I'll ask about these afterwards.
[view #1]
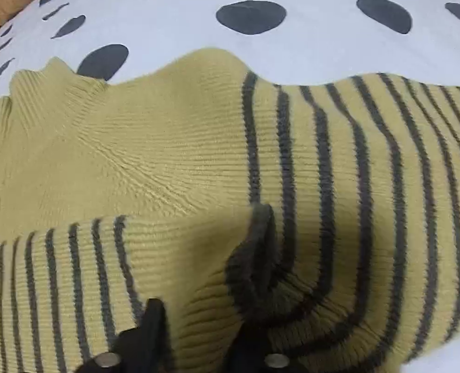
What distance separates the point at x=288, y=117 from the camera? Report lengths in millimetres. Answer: 140 millimeters
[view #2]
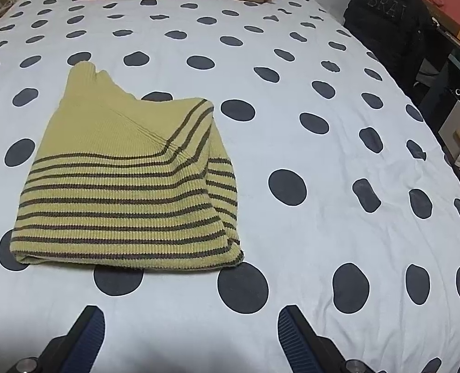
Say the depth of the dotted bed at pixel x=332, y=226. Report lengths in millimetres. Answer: 400 millimeters
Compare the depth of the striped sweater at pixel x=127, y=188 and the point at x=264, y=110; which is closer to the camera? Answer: The striped sweater at pixel x=127, y=188
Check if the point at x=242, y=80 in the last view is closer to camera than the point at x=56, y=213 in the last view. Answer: No
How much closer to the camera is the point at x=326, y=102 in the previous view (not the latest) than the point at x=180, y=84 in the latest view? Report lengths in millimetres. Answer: 391 millimeters
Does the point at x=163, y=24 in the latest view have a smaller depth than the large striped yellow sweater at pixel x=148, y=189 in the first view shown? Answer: No
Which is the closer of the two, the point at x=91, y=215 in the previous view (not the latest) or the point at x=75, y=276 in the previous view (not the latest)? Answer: The point at x=75, y=276 in the previous view (not the latest)
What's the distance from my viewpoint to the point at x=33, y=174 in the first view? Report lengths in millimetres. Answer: 192 millimeters
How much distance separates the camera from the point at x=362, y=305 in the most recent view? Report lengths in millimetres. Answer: 329 millimeters
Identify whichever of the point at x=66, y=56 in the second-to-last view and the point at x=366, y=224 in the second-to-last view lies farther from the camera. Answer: The point at x=66, y=56 in the second-to-last view
